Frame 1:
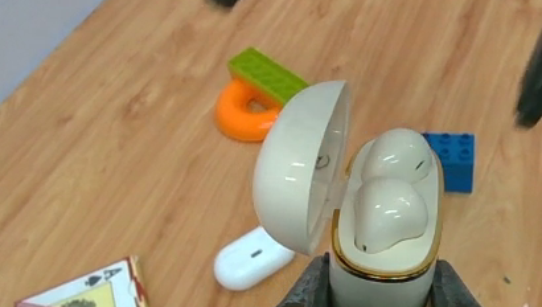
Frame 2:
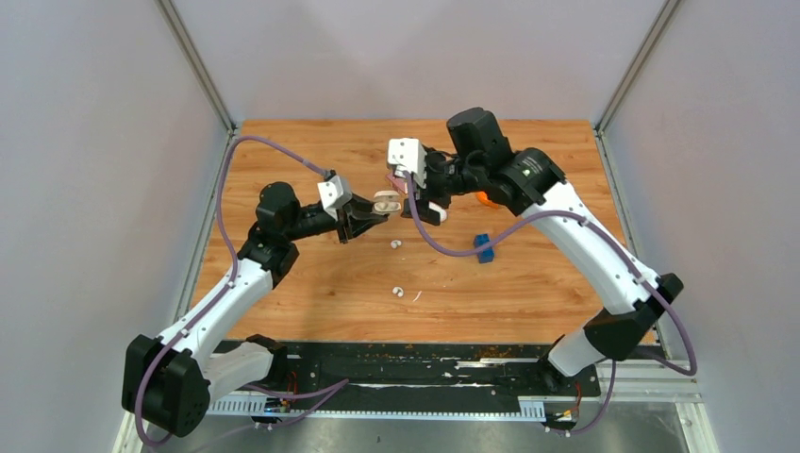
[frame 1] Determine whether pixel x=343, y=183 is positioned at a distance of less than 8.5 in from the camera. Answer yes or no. yes
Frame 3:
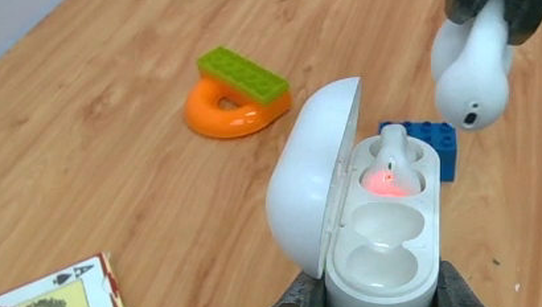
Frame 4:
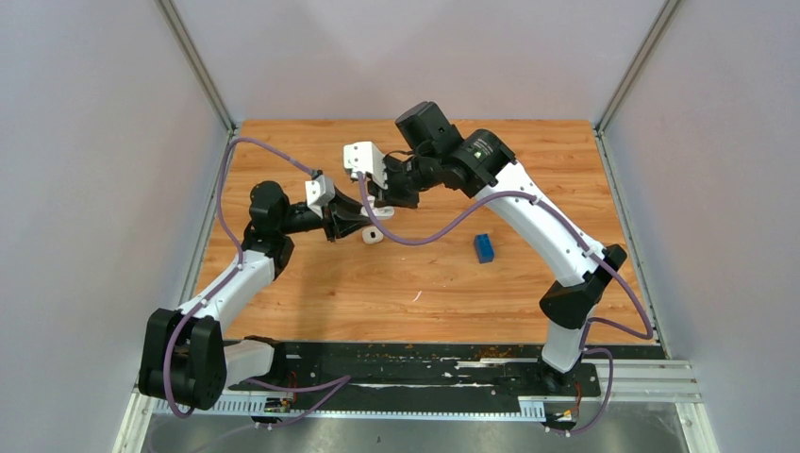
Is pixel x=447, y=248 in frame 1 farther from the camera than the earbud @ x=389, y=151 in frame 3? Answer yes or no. yes
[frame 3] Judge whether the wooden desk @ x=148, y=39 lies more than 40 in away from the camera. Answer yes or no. no
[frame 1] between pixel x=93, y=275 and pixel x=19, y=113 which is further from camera pixel x=19, y=113
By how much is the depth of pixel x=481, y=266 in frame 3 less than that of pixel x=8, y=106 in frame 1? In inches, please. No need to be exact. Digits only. 11
